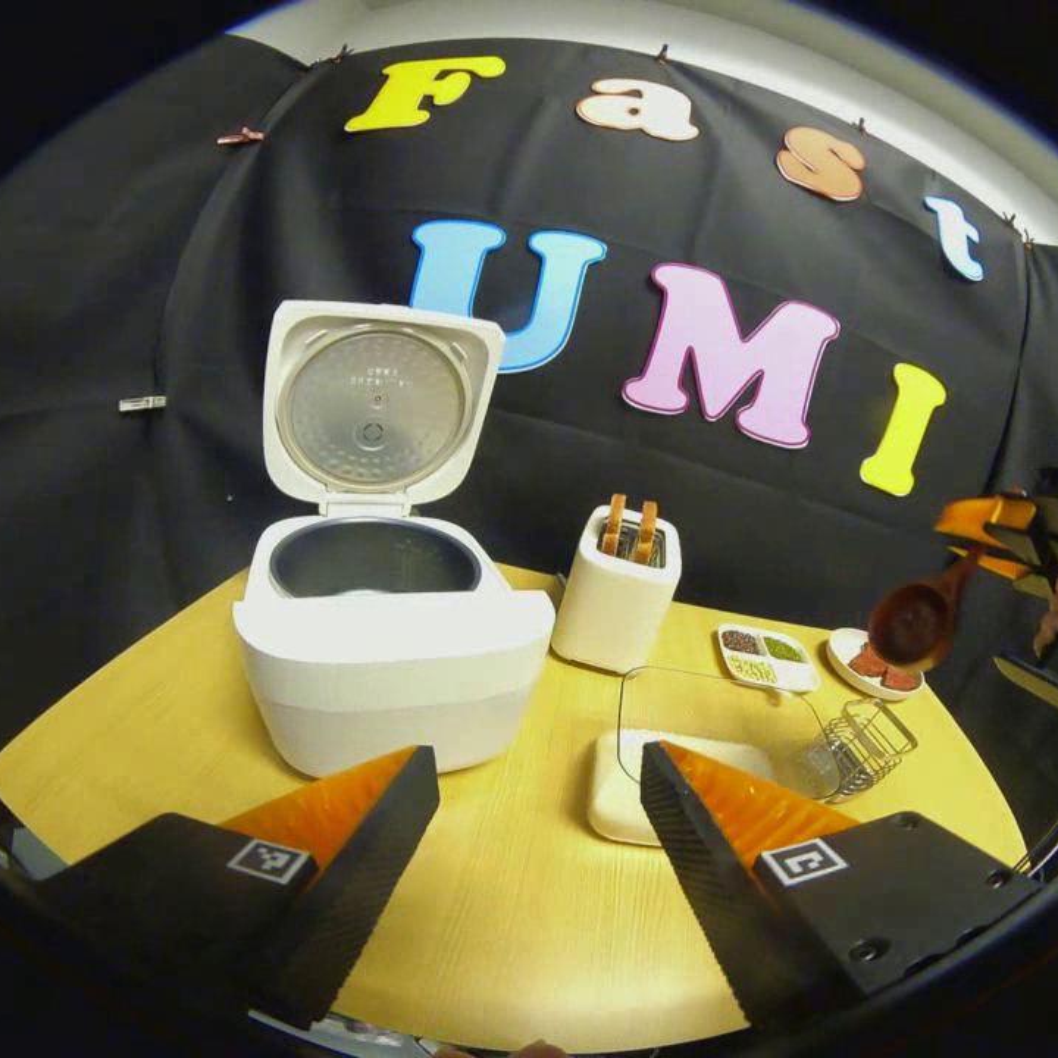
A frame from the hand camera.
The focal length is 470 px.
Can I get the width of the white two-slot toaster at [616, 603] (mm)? Approx. 121 mm.
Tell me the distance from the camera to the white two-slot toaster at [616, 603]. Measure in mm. Approx. 518 mm.
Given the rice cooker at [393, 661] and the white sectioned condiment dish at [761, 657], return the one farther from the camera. The white sectioned condiment dish.
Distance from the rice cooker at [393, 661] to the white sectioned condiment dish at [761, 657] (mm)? Approx. 560 mm.
